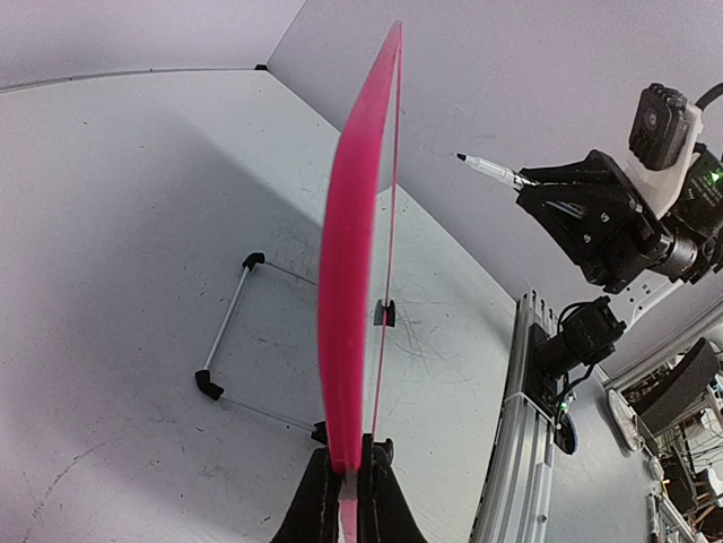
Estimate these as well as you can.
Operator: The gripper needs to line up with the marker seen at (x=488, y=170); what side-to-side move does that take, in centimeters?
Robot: Right: 8 cm.
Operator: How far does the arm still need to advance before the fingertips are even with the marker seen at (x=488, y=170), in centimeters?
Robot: About 17 cm.
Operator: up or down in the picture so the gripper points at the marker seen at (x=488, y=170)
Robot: Up.
